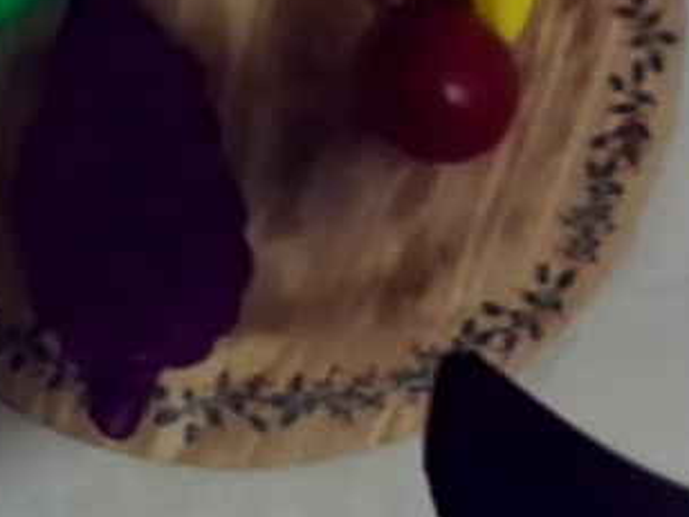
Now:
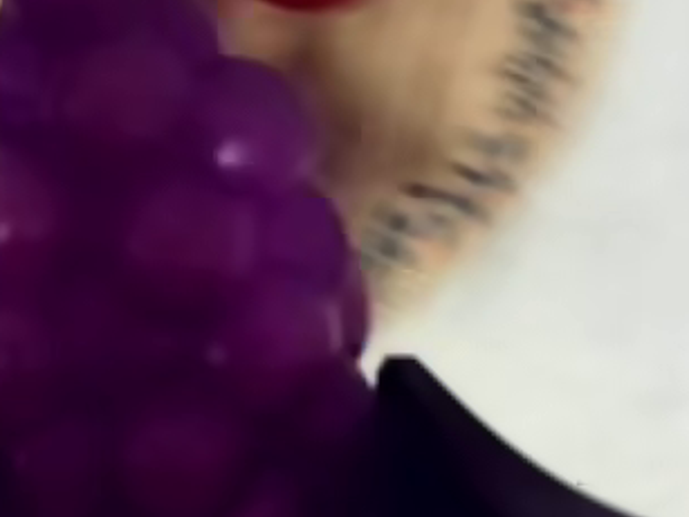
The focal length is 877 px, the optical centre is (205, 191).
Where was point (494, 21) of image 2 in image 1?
[568, 181]
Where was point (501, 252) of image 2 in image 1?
[541, 358]
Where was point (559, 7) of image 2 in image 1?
[616, 169]
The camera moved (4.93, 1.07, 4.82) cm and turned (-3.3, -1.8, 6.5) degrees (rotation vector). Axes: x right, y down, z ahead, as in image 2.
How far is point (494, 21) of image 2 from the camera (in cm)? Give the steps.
In image 1: (568, 181)
Lens distortion: too large to triangulate
Depth by eye ≈ 22.4 cm
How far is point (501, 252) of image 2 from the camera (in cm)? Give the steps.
In image 1: (541, 358)
Lens distortion: too large to triangulate
Depth by eye ≈ 25.0 cm
